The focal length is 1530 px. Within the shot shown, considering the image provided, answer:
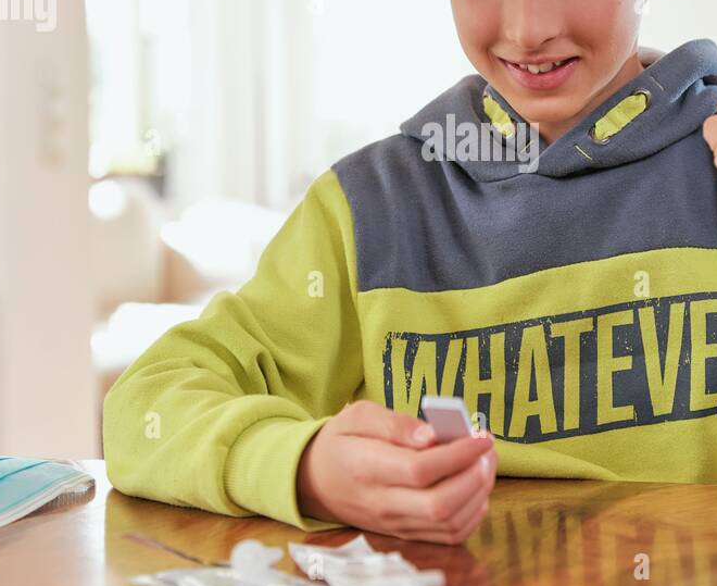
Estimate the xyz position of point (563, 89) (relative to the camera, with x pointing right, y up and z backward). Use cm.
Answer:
(17, 17, -125)

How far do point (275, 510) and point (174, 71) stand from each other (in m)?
6.40

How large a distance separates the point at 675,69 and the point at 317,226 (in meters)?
0.35

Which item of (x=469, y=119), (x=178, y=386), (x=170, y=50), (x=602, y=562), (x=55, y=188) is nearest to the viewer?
(x=602, y=562)

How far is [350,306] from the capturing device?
1.35 m

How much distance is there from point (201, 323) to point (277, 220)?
5.35 m

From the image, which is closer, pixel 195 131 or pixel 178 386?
pixel 178 386

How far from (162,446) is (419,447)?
0.76ft

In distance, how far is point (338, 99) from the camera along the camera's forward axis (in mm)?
7397

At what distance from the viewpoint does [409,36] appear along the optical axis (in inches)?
284

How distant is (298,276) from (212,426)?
0.30 metres

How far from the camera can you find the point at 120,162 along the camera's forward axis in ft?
22.8

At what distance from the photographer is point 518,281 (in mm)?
1291

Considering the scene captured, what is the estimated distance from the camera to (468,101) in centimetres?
140

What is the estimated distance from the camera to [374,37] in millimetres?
7290

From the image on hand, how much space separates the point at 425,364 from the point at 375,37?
242 inches

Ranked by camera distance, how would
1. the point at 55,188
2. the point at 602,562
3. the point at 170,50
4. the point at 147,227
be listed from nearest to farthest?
1. the point at 602,562
2. the point at 55,188
3. the point at 147,227
4. the point at 170,50

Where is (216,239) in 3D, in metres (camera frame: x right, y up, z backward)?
(-0.57, 0.22, -6.27)

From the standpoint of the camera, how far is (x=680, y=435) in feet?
4.02

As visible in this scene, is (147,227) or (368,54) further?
(368,54)

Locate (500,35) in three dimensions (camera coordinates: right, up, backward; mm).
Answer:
(113, 206, -1211)

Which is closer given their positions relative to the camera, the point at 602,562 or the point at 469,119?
the point at 602,562

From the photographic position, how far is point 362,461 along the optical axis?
36.8 inches
